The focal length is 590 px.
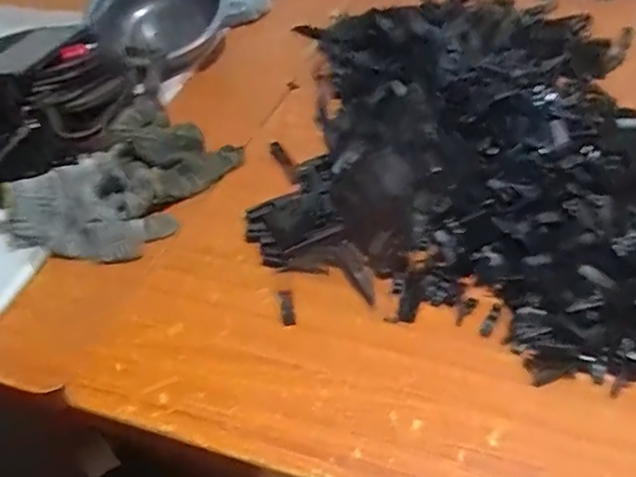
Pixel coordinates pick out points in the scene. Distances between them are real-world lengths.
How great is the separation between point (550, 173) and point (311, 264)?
24.8 centimetres

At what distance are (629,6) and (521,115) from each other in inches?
17.10

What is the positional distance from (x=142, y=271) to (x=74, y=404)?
0.142m

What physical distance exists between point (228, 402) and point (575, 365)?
0.913ft

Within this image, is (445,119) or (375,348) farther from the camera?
(445,119)

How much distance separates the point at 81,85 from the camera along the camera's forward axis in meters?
0.726

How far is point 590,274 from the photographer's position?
1.595ft

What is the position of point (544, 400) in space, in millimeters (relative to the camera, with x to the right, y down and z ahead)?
(177, 126, 454)

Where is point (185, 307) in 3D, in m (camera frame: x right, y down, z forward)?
(-0.117, 0.062, 0.535)

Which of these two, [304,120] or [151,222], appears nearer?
[151,222]

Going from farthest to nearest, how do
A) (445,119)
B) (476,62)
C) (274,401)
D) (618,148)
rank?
1. (476,62)
2. (445,119)
3. (618,148)
4. (274,401)

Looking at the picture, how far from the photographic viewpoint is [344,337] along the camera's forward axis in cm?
50.2

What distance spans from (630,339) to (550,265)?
8.6 cm

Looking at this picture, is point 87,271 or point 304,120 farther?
point 304,120

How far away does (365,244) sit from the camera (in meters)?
0.562

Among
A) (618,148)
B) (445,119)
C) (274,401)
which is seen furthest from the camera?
(445,119)

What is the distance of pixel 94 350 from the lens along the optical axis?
0.507 meters

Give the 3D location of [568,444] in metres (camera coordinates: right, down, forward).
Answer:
(0.184, 0.152, 0.428)

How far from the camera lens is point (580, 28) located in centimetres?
84.1

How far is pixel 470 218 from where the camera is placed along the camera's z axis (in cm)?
57.0

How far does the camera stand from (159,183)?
62.8 cm

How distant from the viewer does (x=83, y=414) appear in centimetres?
47.1

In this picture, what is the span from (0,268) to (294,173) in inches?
11.91
